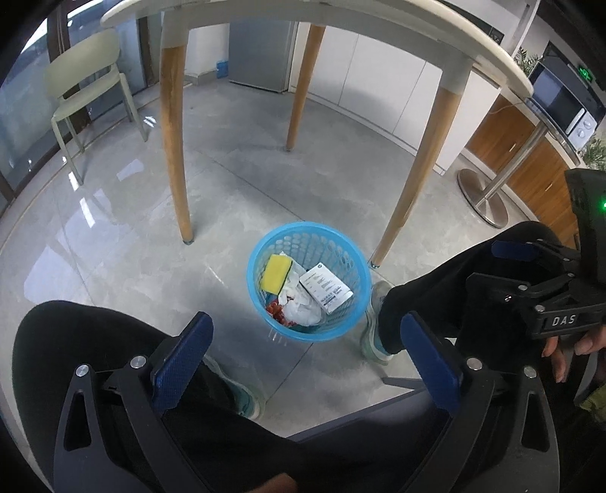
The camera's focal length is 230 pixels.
### Would a 3 cm gap between the fingers be too small for the white printed box at [326, 287]?
yep

### Please state how far the blue plastic basket at [343, 246] has to travel left/right, up/down and forward/back, in directions relative to the camera, to get to the yellow sponge at [277, 274].
left 14.1 cm; down 5.9 cm; back 2.2 cm

### Along the camera's axes, how far is it from the blue plastic basket at [343, 246] to the red scrap at [276, 309] in each of left/right, up/down and forward/back?
left 14.8 cm; down 14.1 cm; forward 0.4 cm

